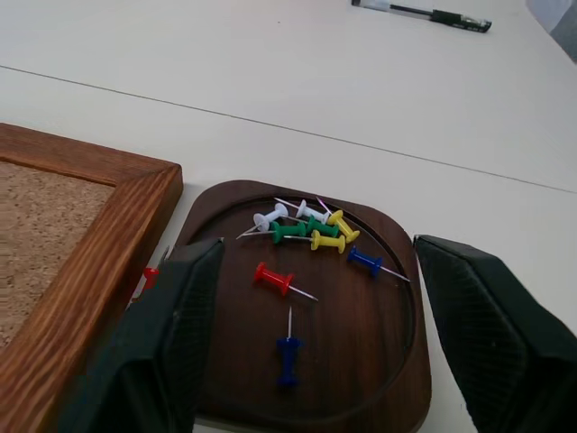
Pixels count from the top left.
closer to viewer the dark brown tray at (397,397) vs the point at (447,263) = the point at (447,263)
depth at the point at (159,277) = 7cm
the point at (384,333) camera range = 13cm
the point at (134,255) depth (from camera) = 12cm
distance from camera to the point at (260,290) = 13cm
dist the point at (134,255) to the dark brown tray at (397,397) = 10cm
